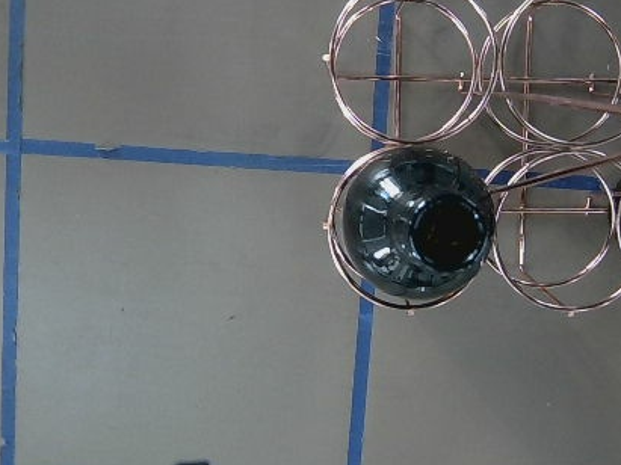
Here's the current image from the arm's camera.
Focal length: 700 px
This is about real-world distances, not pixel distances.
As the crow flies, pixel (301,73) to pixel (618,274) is twenty-six centimetres.
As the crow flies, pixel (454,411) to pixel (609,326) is twelve centimetres.
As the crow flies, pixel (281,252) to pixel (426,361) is thirteen centimetres.
